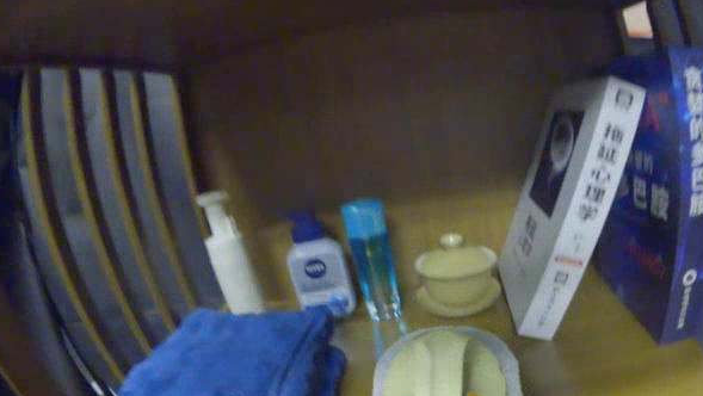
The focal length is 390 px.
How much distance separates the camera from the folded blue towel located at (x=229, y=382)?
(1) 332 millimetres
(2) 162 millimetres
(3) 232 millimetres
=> (3) 232 millimetres
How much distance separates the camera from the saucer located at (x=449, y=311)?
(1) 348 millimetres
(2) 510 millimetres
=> (1) 348 millimetres
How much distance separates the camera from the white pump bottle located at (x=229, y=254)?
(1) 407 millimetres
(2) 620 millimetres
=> (1) 407 millimetres
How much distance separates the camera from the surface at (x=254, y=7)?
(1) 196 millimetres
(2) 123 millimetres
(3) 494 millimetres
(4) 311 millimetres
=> (4) 311 millimetres
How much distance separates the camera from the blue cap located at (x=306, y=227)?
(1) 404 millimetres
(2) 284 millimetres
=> (1) 404 millimetres
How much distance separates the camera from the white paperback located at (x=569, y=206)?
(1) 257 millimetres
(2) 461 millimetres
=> (1) 257 millimetres
